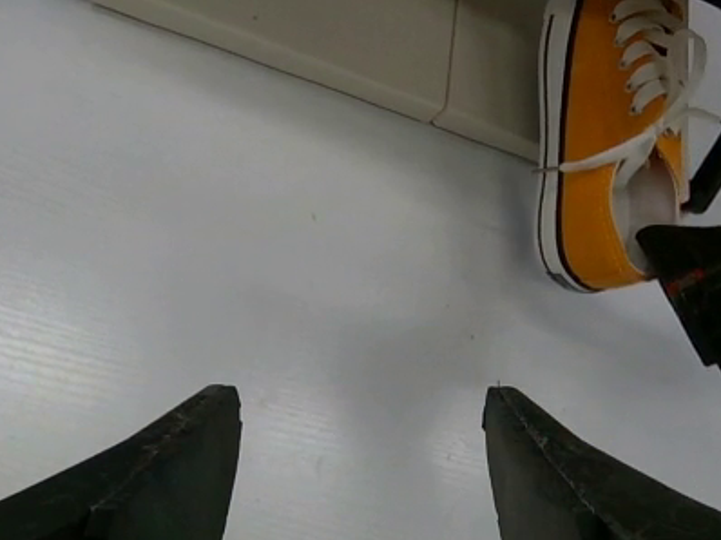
In this picture, how far from the camera is the spot at pixel (124, 20)?
Options: 638 millimetres | 437 millimetres
437 millimetres
Estimate the real-world distance between the spot at pixel (124, 20) and the spot at pixel (448, 0).
Options: 140 millimetres | 218 millimetres | 339 millimetres
218 millimetres
what depth is the spot at pixel (524, 357) at
Options: 499 millimetres | 3683 millimetres | 1892 millimetres | 971 millimetres
499 millimetres
Tell me the distance between the camera and the spot at pixel (263, 386).
Options: 73 millimetres | 421 millimetres | 131 millimetres | 234 millimetres
421 millimetres
